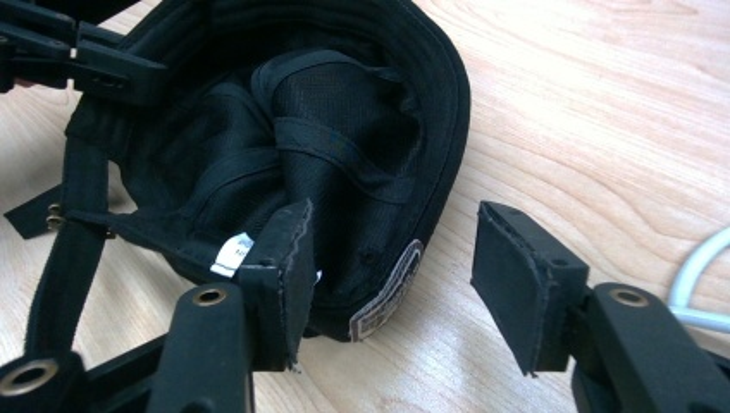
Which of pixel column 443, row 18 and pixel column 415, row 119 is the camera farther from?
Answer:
Pixel column 443, row 18
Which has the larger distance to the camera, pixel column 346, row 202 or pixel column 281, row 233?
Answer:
Pixel column 346, row 202
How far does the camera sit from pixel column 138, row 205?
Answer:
18.4 cm
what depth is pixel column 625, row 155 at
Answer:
17.0 cm
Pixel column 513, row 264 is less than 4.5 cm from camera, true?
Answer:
Nope
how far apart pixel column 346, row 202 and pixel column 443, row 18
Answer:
17.4 cm
